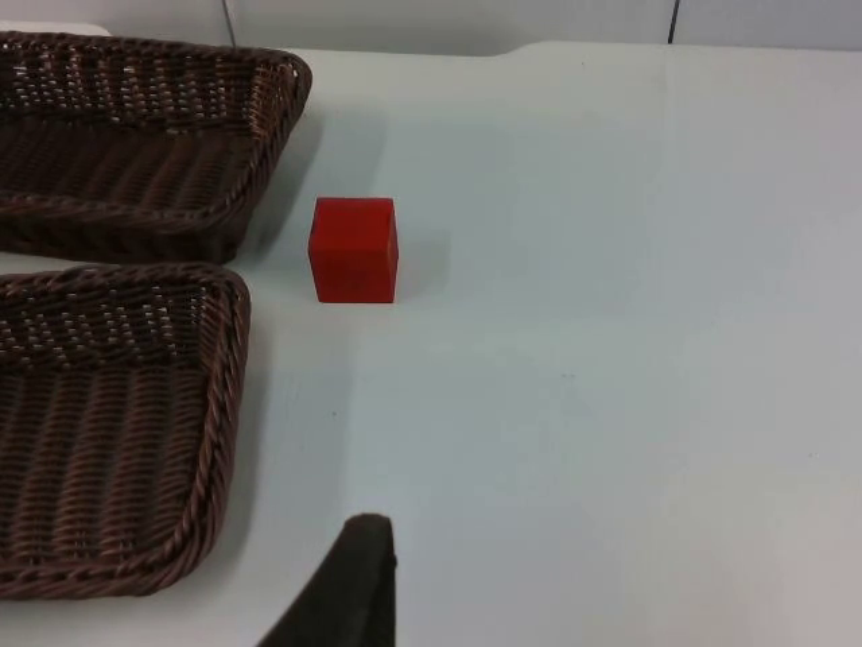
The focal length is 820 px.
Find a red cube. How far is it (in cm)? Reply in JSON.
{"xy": [354, 239], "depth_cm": 50.0}
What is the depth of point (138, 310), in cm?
47.3
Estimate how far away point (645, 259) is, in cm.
54.5
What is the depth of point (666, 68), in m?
0.688
